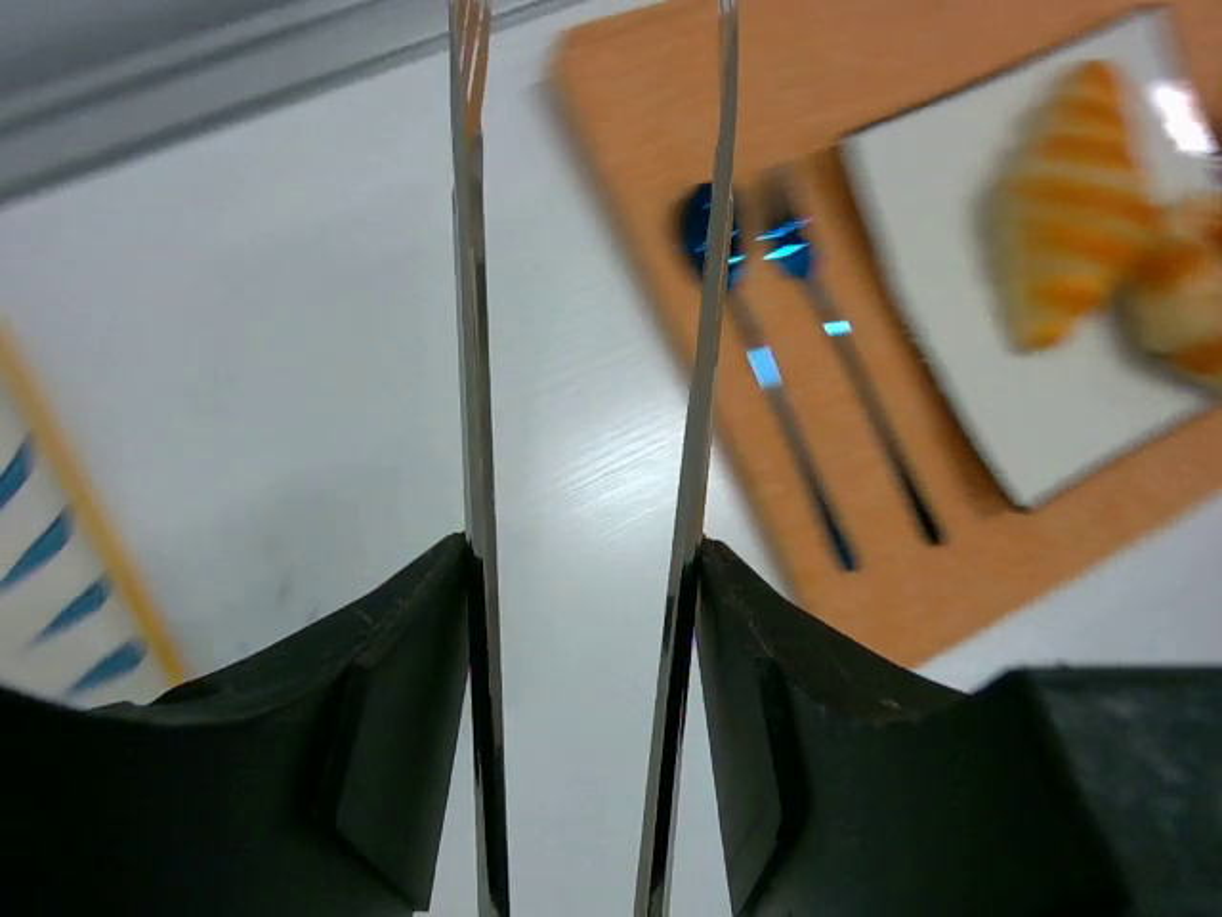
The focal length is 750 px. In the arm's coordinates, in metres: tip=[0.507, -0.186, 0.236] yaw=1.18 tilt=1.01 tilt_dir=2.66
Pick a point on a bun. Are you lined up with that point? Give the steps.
Bun: at (1184, 308)
Spot straight below the gripper: (539, 555)
Offset right in the picture ~ 0.321 m
Offset up in the picture ~ 0.121 m
Picture right, in the arm's axes = (cos(yaw), sin(yaw)) = (cos(1.18), sin(1.18)) = (0.381, 0.925)
Picture up, in the arm's axes = (-sin(yaw), cos(yaw)) = (-0.925, 0.381)
Move = offset right * picture right + offset up * picture up = 0.321 * (0.381, 0.925) + 0.121 * (-0.925, 0.381) = (0.010, 0.343) m
Goal = tip + move = (0.507, -0.186) + (0.010, 0.343) = (0.517, 0.157) m
Distance to move = sqrt(0.010**2 + 0.343**2) = 0.343 m
Lined up (within 0.02 m)? 0.343 >= 0.02, so no
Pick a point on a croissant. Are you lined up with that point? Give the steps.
Croissant: at (1070, 201)
Spot straight below the gripper: (539, 555)
Offset right in the picture ~ 0.258 m
Offset up in the picture ~ 0.172 m
Picture right, in the arm's axes = (cos(yaw), sin(yaw)) = (cos(1.18), sin(1.18)) = (0.381, 0.925)
Picture up, in the arm's axes = (-sin(yaw), cos(yaw)) = (-0.925, 0.381)
Move = offset right * picture right + offset up * picture up = 0.258 * (0.381, 0.925) + 0.172 * (-0.925, 0.381) = (-0.061, 0.304) m
Goal = tip + move = (0.507, -0.186) + (-0.061, 0.304) = (0.446, 0.118) m
Distance to move = sqrt((-0.061)**2 + 0.304**2) = 0.310 m
Lined up (within 0.02 m)? 0.310 >= 0.02, so no
